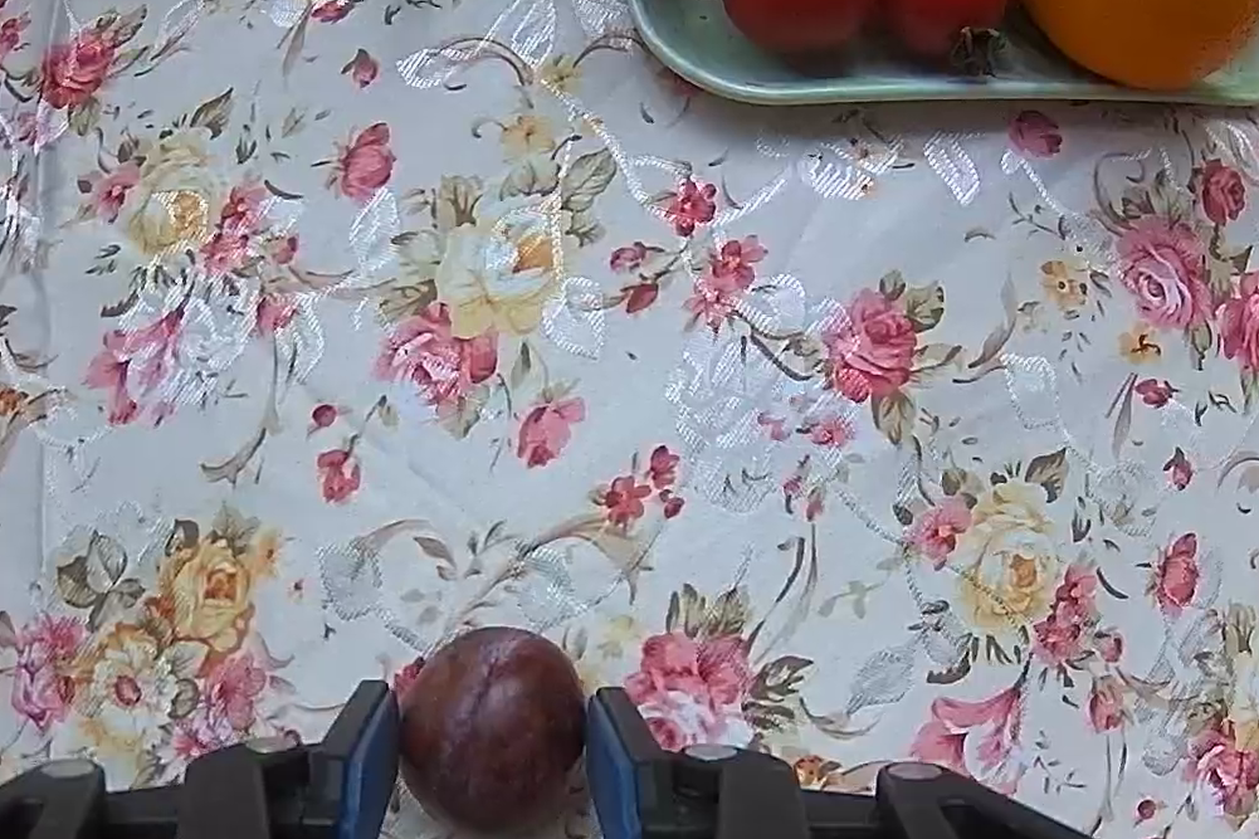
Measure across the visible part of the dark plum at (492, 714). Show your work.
Physical size ~ 3.2 cm
Endpoints: (489, 628), (497, 833)
Apparent size = sqrt((497 - 489)**2 + (833 - 628)**2) = 205 px
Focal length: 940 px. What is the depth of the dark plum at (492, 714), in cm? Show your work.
Depth = focal length * physical size / apparent size = 940 * 3.2 / 205 = 14.7 cm
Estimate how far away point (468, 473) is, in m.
0.18
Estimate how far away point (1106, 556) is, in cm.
16.8
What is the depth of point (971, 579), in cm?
17.1
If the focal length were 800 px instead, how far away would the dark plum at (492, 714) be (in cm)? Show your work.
Depth = focal length * physical size / apparent size = 800 * 3.2 / 205 = 12.5 cm
